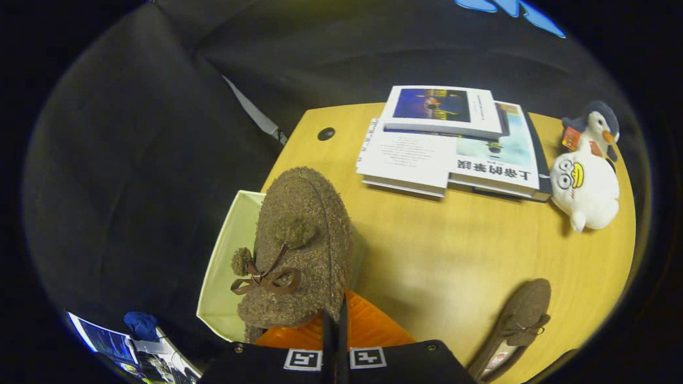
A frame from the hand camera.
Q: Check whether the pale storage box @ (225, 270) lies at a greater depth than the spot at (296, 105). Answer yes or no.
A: No
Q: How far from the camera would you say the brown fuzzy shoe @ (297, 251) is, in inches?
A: The camera is 4.8 in from the brown fuzzy shoe @ (297, 251).
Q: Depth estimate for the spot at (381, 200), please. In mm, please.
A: Maybe 435 mm.
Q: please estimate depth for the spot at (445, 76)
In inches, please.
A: 18.2 in.
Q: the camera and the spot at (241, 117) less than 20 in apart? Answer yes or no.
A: No
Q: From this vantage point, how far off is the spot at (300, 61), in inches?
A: It's roughly 22.6 in from the lens.
